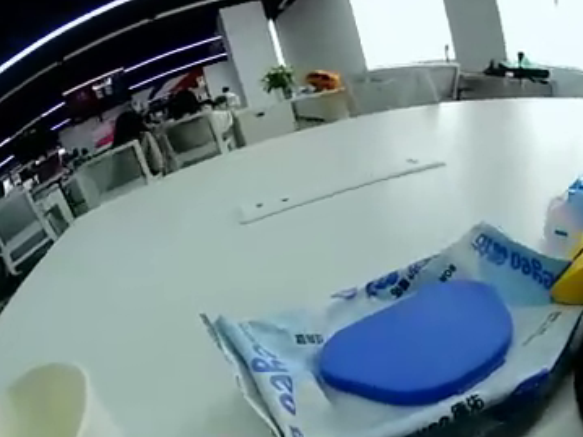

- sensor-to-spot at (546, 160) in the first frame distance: 425 mm
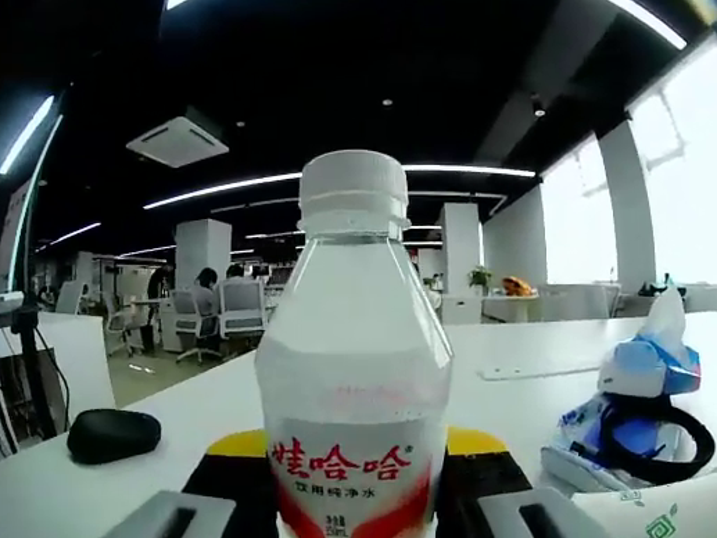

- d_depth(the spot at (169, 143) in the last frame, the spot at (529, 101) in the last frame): 428 mm
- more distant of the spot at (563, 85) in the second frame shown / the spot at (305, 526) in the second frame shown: the spot at (563, 85) in the second frame shown
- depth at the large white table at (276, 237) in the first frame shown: 355 mm
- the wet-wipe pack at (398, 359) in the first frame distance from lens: 145 mm
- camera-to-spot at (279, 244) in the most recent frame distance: 4640 mm
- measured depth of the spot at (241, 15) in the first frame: 4550 mm
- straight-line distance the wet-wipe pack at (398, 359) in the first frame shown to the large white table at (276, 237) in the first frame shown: 224 mm
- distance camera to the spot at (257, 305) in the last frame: 2697 mm
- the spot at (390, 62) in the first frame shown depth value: 3586 mm
